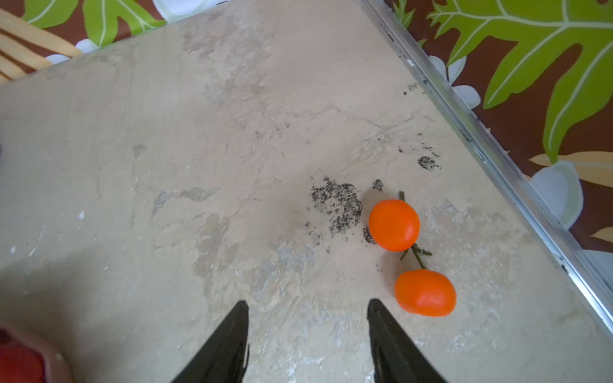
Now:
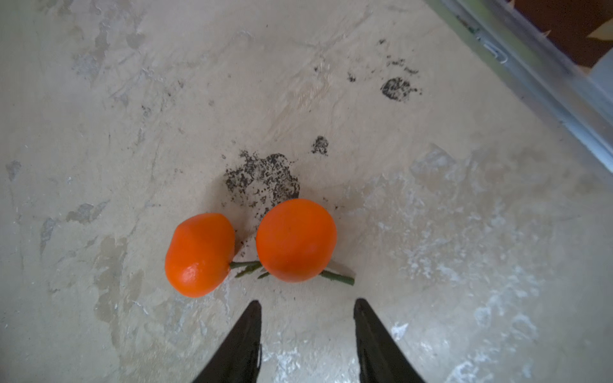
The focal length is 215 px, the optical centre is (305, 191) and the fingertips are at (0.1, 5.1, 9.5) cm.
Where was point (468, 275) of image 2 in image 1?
[463, 280]
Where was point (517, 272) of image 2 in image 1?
[490, 282]
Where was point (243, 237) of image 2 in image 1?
[320, 232]
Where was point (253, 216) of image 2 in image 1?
[328, 220]
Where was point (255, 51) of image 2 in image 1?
[341, 119]
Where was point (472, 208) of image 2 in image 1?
[466, 240]
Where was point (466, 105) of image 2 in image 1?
[465, 181]
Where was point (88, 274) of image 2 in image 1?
[192, 239]
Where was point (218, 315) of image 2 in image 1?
[294, 283]
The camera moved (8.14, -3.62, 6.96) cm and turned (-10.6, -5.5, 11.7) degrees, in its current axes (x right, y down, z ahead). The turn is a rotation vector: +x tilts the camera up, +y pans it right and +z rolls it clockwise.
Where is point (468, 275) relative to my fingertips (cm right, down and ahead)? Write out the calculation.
Match in image 1: (463, 280)
Lens distortion: small
Without the rotation = (463, 280) rotated by (10.6, 5.5, -11.7) degrees = (501, 205)
Shift in y = 205 − 275 = -70 px
Pixels from centre = 205 − 191 = 14 px
Depth = (focal length × move down − pixels from centre × move ahead) ÷ shift = (215 × (-3.62) − 14 × 6.96) ÷ (-70) = (-778.3 − 97.44) ÷ (-70) = -875.74 ÷ (-70) = 12.5 cm
Right of the camera ≈ 9.5 cm
Down from the camera ≈ 4.6 cm
Offset = (right, down, depth) − fingertips = (9.5, 4.6, 12.5) − (0.1, 5.1, 9.5) = (9.4, -0.5, 3.0) cm
If I closed now, would that point be between the fingertips? no
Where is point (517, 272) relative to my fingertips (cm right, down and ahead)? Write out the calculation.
Match in image 1: (490, 282)
Lens distortion: small
Without the rotation = (490, 282) rotated by (10.6, 5.5, -11.7) degrees = (531, 202)
Shift in y = 202 − 272 = -70 px
Pixels from centre = 202 − 191 = 11 px
Depth = (focal length × move down − pixels from centre × move ahead) ÷ shift = (215 × (-3.62) − 11 × 6.96) ÷ (-70) = (-778.3 − 76.56) ÷ (-70) = -854.86 ÷ (-70) = 12.2 cm
Right of the camera ≈ 12.1 cm
Down from the camera ≈ 4.3 cm
Offset = (right, down, depth) − fingertips = (12.1, 4.3, 12.2) − (0.1, 5.1, 9.5) = (12.0, -0.8, 2.7) cm
If I closed now, would that point be between the fingertips? no
